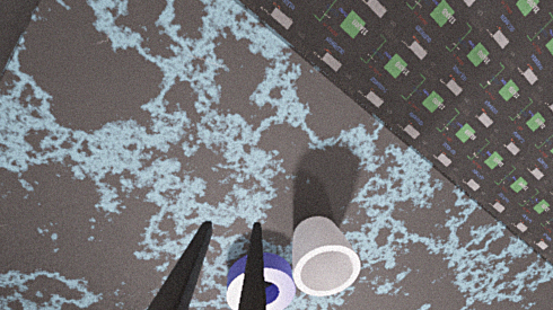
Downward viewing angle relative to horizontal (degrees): 63°
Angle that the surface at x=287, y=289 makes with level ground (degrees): 1°
